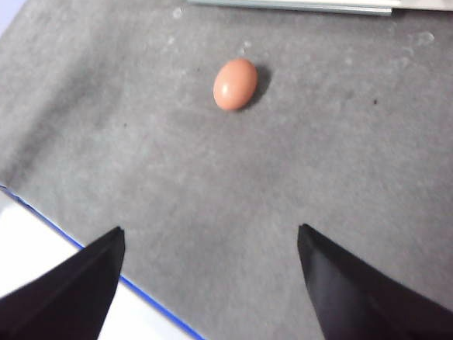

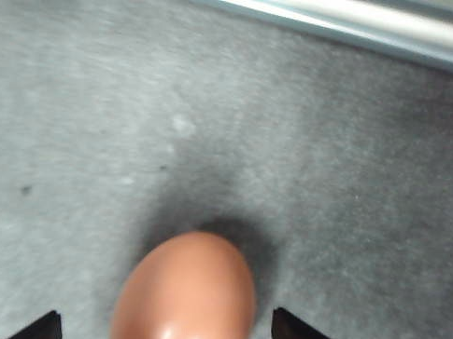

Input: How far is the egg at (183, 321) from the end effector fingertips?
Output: 0.2 inches
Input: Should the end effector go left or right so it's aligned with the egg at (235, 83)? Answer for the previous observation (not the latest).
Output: Right
